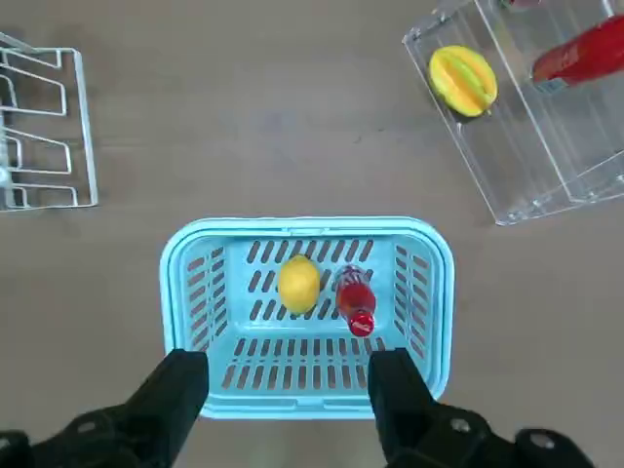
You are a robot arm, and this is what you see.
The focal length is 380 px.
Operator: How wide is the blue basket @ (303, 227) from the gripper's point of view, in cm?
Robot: 23.1
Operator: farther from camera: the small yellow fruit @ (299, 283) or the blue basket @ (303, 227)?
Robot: small yellow fruit
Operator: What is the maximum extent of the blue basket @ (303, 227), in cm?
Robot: 32.4
